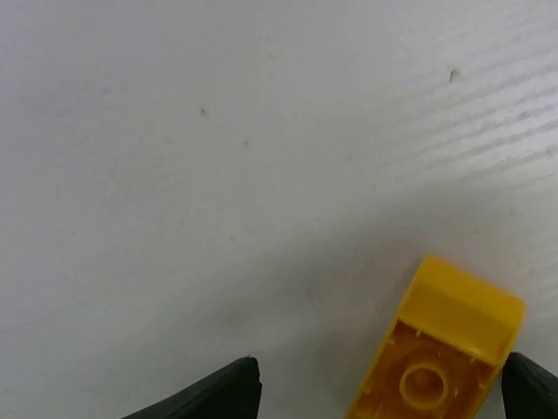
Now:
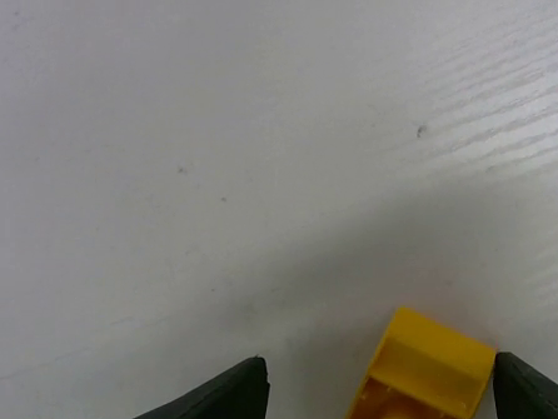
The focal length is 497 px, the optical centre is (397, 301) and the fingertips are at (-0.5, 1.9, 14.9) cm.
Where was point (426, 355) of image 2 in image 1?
[456, 300]
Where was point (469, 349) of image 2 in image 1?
[499, 298]
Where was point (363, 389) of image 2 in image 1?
[391, 334]
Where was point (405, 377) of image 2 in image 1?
[435, 321]
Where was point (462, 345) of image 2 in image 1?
[491, 294]
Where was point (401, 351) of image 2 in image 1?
[431, 294]
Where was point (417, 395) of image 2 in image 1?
[447, 339]
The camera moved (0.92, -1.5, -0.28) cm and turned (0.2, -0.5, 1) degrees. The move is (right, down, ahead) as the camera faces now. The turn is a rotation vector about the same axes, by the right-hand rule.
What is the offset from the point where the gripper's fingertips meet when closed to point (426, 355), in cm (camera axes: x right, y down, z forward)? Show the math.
In image 1: (456, 300)
Lens distortion: small
Without the rotation = (456, 300) rotated by (-0.2, 0.5, -1) degrees = (460, 301)
Disparity in y = 301 - 355 = -54 px
Pixels from centre = 301 - 301 = 0 px
Depth = (focal length * move down - pixels from centre * move ahead) / disparity = (497 * (-1.5) - 0 * (-0.28)) / (-54) = (-745.5 - 0) / (-54) = -745.5 / (-54) = 13.8 cm
Right of the camera = (x - centre x) * depth / focal length = (426 - 397) * 13.8 / 497 = 0.8 cm
Down from the camera = (y - centre y) * depth / focal length = (355 - 301) * 13.8 / 497 = 1.5 cm
From the fingertips = (right, down, depth) - fingertips = (0.8, 1.5, 13.8) - (-0.5, 1.9, 14.9) = (1.3, -0.4, -1.1) cm
Would closing now pinch that exact spot? maybe
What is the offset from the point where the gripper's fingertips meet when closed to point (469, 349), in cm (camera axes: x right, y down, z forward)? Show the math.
In image 1: (499, 298)
Lens distortion: small
Without the rotation = (499, 298) rotated by (-0.2, 0.5, -1) degrees = (503, 298)
Disparity in y = 298 - 349 = -51 px
Pixels from centre = 298 - 301 = -3 px
Depth = (focal length * move down - pixels from centre * move ahead) / disparity = (497 * (-1.5) - (-3) * (-0.28)) / (-51) = (-745.5 - 0.84) / (-51) = -746.34 / (-51) = 14.6 cm
Right of the camera = (x - centre x) * depth / focal length = (469 - 397) * 14.6 / 497 = 2.1 cm
Down from the camera = (y - centre y) * depth / focal length = (349 - 301) * 14.6 / 497 = 1.4 cm
From the fingertips = (right, down, depth) - fingertips = (2.1, 1.4, 14.6) - (-0.5, 1.9, 14.9) = (2.6, -0.5, -0.3) cm
Would closing now pinch that exact spot? maybe
